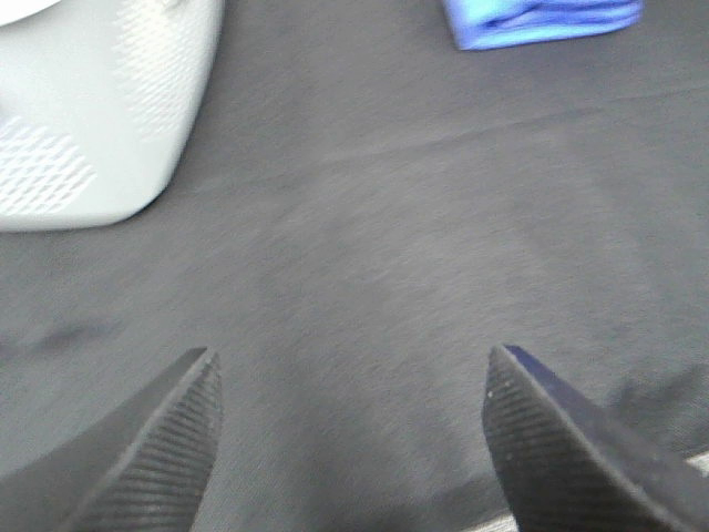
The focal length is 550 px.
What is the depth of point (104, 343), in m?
0.371
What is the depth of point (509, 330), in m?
0.380
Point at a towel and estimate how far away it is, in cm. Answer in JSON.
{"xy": [543, 22], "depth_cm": 51.5}
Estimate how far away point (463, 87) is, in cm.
50.1
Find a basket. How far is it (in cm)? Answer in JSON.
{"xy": [101, 111], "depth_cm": 33.3}
